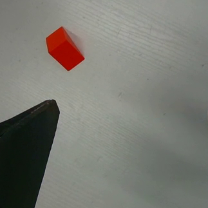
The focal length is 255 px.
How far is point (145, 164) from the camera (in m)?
0.287
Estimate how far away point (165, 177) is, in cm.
28.5
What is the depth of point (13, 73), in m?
0.303
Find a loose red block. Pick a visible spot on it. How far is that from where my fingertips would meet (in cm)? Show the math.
Where the fingertips would meet: pixel (131, 106), depth ≈ 14.9 cm
Loose red block: pixel (64, 49), depth ≈ 27.8 cm
Forward = object depth − fingertip depth = 27.8 − 14.9 = 12.9 cm
Right of the fingertips ≈ -7.3 cm
Down from the fingertips ≈ -4.4 cm
Distance = √(forward² + right² + down²) = √(12.9² + (-7.3)² + (-4.4)²) = 15.5 cm
